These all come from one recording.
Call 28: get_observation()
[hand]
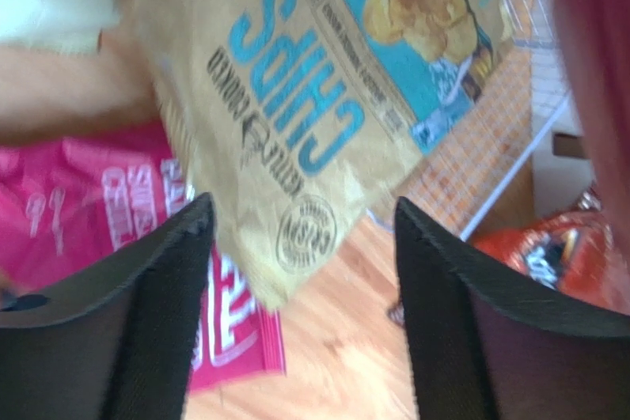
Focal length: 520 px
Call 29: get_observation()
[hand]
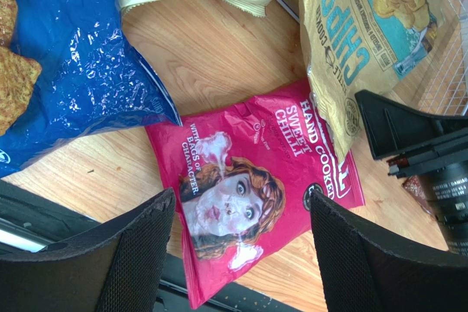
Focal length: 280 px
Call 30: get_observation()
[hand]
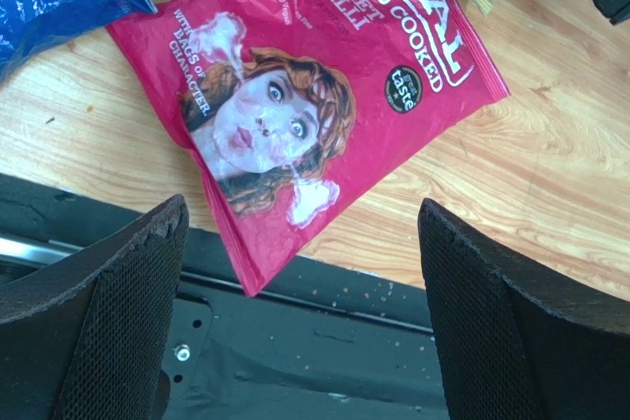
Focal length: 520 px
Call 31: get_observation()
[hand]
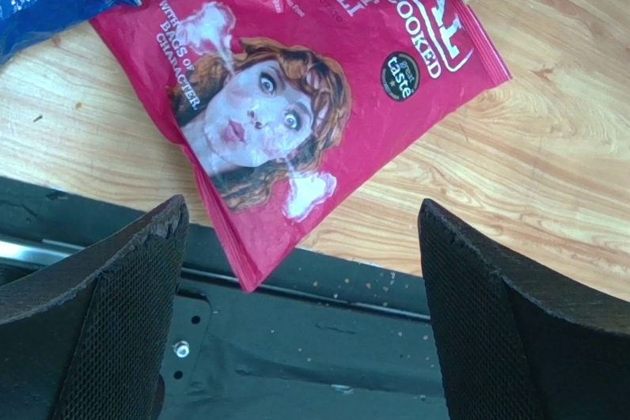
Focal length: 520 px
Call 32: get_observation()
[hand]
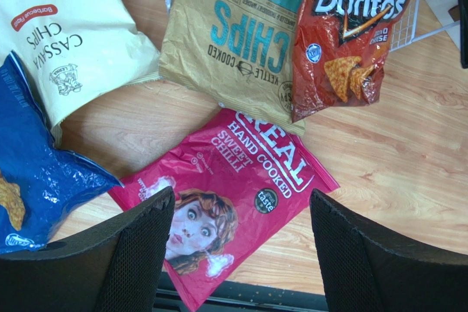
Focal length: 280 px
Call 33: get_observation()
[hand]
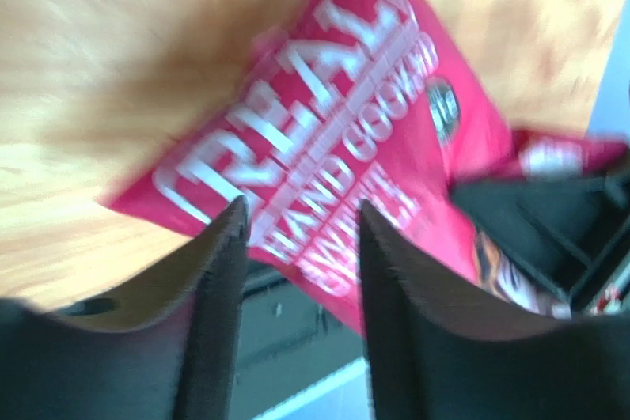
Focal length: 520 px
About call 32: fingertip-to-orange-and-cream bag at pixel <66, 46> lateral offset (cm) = left: 17
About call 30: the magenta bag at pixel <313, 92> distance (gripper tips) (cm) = 18
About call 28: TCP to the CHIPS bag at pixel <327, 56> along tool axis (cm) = 15
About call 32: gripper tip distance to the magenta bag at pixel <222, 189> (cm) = 20
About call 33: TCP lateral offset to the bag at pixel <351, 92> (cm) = right: 2
